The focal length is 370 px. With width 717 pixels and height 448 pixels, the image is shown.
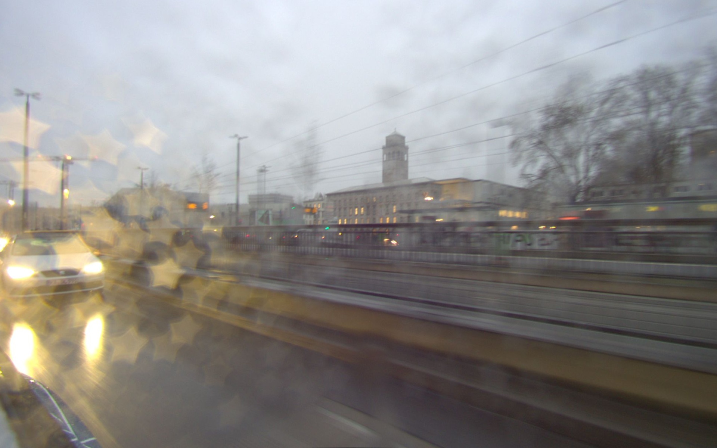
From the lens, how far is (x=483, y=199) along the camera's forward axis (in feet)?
157

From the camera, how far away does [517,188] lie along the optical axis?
2170 inches

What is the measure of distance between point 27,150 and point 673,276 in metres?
49.1

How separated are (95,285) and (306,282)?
6.95 meters

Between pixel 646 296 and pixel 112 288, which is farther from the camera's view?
pixel 112 288

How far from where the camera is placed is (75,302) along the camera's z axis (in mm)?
8613

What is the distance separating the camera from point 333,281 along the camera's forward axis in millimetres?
13299

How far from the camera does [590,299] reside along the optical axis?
25.9ft

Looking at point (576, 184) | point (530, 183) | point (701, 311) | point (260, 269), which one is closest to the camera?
point (701, 311)

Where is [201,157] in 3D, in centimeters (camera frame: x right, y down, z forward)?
(-953, -398, 2348)

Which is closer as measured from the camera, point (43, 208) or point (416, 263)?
point (43, 208)

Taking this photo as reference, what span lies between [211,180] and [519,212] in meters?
46.9

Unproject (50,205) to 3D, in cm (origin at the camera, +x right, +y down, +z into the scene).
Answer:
(-699, -39, 861)

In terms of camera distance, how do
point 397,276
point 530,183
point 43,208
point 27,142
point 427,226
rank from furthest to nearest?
point 530,183 → point 27,142 → point 427,226 → point 397,276 → point 43,208

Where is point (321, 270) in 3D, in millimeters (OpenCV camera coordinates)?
(-1148, 1723, 13693)

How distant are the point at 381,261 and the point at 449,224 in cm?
1507

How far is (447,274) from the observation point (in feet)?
33.2

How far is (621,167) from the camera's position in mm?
34207

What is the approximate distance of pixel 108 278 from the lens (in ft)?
35.7

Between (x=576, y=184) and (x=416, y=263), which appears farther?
(x=576, y=184)

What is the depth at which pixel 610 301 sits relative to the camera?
299 inches

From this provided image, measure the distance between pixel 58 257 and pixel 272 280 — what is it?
7952 millimetres

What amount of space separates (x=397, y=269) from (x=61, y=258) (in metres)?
8.73
